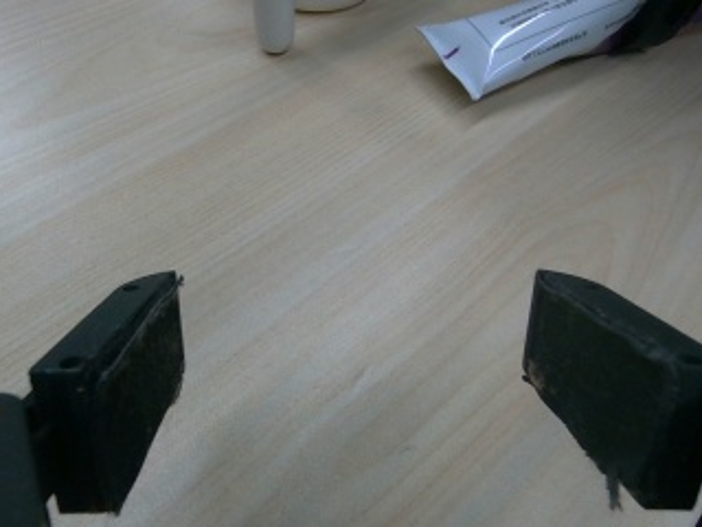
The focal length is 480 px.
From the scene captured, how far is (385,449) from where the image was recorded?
0.124m

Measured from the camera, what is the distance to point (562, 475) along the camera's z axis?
12.5 centimetres

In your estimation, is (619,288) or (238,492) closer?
(238,492)

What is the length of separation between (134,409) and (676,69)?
278 millimetres

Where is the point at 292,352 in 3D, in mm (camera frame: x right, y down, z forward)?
(-17, 26, 137)

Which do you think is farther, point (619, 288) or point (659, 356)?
point (619, 288)

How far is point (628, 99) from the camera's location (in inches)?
8.73

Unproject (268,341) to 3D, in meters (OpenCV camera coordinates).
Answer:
(-0.024, 0.023, 0.138)

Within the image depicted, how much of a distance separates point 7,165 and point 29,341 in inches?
3.00

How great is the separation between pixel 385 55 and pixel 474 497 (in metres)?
0.188

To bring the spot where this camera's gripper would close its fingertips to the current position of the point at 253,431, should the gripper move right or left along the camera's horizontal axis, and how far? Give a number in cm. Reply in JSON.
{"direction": "left", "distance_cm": 2.7}

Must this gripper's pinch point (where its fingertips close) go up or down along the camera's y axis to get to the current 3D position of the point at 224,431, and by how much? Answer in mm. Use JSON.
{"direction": "down", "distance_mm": 36}

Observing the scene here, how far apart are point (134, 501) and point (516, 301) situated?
0.122m

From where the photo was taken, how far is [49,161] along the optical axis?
0.552 feet

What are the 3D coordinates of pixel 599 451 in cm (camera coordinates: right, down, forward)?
(3.9, 3.0, 7.8)

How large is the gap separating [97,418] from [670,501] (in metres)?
0.080

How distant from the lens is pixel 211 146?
7.11 inches

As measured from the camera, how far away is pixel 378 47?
9.01 inches

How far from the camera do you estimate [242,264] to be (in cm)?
15.2

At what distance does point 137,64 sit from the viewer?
0.205 meters

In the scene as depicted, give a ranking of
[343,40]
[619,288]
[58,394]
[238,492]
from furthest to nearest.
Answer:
1. [343,40]
2. [619,288]
3. [238,492]
4. [58,394]

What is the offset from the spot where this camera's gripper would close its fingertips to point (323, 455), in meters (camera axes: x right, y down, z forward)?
(-0.009, 0.042, 0.008)

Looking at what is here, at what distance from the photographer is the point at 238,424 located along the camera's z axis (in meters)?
0.124

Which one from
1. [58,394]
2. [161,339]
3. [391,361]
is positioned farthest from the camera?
[391,361]

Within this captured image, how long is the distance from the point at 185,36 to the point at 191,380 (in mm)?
172

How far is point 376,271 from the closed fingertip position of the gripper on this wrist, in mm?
42

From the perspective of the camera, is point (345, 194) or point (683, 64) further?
point (683, 64)
